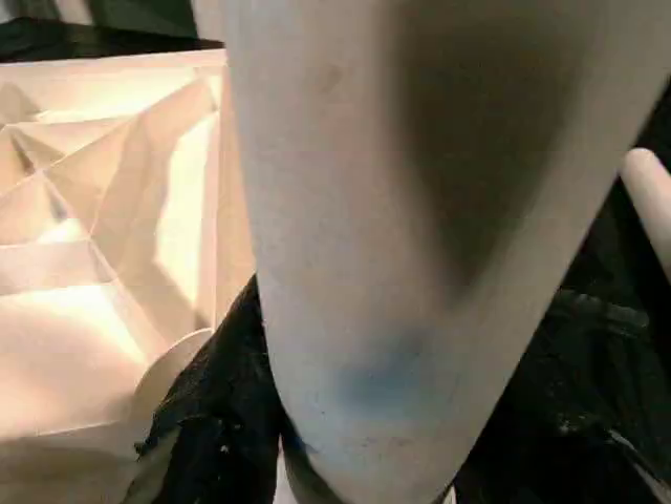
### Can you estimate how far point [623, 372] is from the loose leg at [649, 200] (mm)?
About 138 millimetres, straight-line.

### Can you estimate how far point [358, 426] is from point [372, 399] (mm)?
About 8 millimetres, straight-line.

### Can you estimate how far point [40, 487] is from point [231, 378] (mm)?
About 149 millimetres, straight-line.

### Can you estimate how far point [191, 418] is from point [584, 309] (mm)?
About 209 millimetres, straight-line.

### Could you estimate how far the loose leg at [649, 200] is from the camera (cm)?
26.3 centimetres, roughly.

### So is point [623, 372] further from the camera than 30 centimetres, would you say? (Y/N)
N.

